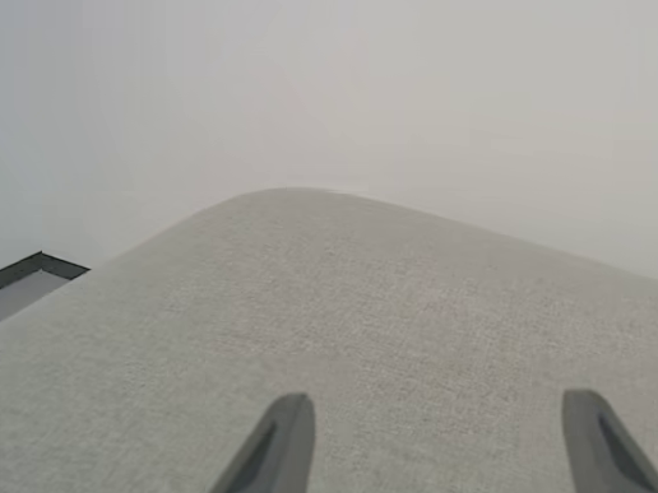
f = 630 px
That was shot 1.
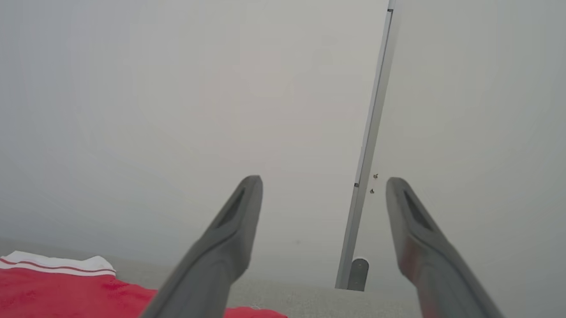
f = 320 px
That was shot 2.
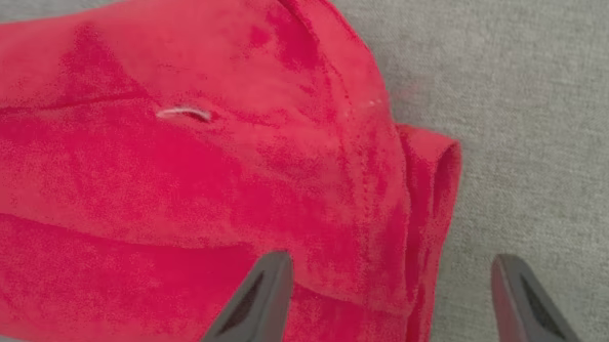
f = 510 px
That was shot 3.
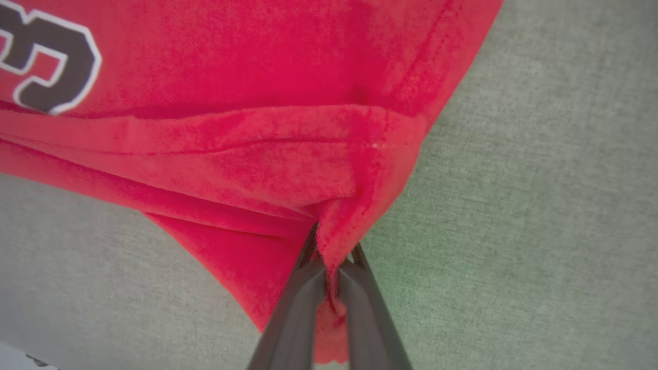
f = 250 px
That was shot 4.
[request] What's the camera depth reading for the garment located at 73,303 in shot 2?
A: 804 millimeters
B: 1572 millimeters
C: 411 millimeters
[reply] C
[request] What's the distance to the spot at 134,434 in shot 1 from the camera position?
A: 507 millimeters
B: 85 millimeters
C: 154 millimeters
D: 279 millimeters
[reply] D
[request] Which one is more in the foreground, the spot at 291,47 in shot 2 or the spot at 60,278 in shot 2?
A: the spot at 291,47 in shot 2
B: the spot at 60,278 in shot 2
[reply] B
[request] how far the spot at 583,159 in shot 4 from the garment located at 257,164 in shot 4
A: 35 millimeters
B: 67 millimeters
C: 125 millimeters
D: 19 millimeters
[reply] C
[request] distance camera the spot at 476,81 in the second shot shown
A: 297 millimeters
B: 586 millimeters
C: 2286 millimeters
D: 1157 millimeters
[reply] B
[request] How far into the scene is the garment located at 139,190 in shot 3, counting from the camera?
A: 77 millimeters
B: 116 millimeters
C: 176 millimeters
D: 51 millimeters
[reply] C
